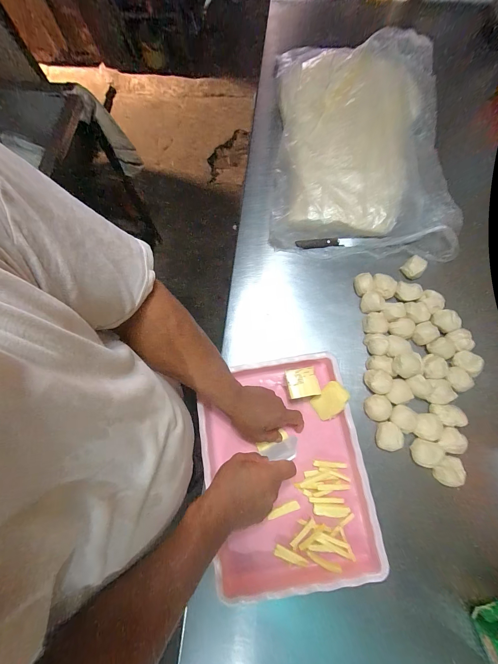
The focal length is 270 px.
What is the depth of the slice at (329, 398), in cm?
49.8
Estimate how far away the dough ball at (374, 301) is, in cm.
54.9
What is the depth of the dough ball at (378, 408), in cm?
50.6
